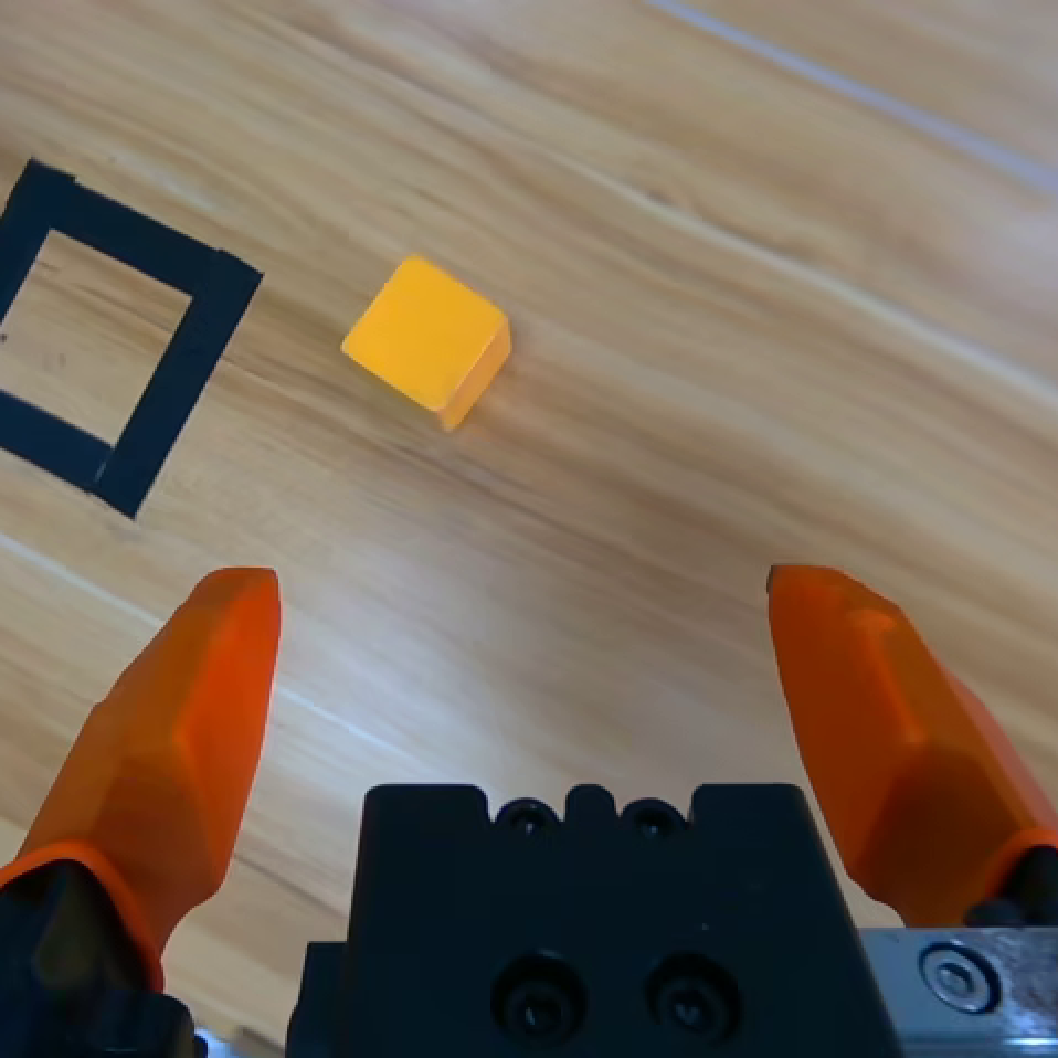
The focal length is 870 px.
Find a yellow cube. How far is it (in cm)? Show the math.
Position in the image: (429, 336)
Edges: (397, 387), (470, 289)
Span in pixels = √((470 − 397)² + (387 − 289)²) = 122 px
Real span ≈ 3.8 cm
Depth = focal length × real span ÷ span in pixels = 870 × 3.8 ÷ 122 = 27.1 cm
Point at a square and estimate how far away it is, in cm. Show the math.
Position in the image: (45, 204)
Edges: (22, 455), (145, 218)
Span in pixels = √((145 − 22)² + (455 − 218)²) = 267 px
Real span ≈ 9.9 cm
Depth = focal length × real span ÷ span in pixels = 870 × 9.9 ÷ 267 = 32.3 cm
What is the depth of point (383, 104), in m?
0.317
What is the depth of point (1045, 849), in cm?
8.9
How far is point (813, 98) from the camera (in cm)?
30.8
